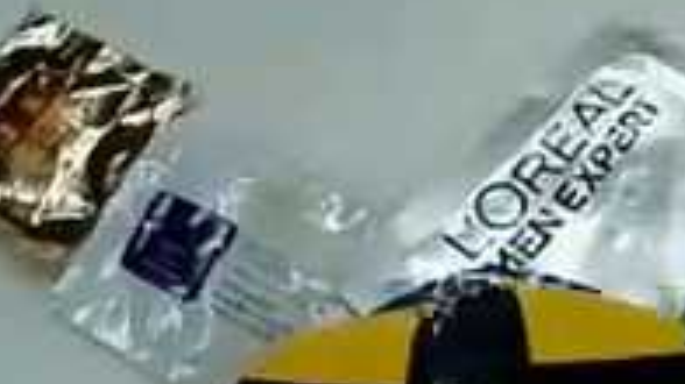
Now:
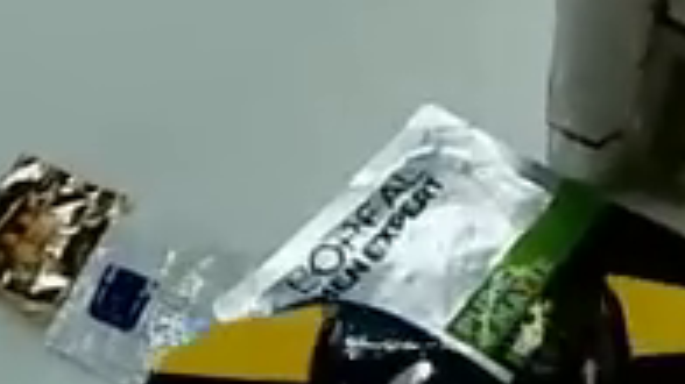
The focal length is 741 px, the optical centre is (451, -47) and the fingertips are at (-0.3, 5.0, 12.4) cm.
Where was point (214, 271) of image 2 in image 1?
[336, 213]
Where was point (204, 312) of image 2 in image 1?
[317, 278]
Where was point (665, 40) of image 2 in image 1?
out of view
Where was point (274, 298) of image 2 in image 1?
[426, 262]
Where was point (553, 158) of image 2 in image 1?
out of view
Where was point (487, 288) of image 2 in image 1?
out of view
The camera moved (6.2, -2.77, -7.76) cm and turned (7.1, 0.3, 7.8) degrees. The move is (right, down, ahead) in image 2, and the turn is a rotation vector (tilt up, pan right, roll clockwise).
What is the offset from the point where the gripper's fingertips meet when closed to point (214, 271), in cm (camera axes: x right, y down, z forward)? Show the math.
Same point in image 1: (336, 213)
Lens distortion: too large to triangulate
Depth ≈ 22.9 cm
Right of the camera ≈ -8.2 cm
Down from the camera ≈ 11.0 cm
Offset = (right, down, depth) - fingertips = (-8.2, 11.0, 22.9) - (-0.3, 5.0, 12.4) = (-7.9, 6.0, 10.5) cm
Between the fingers? no
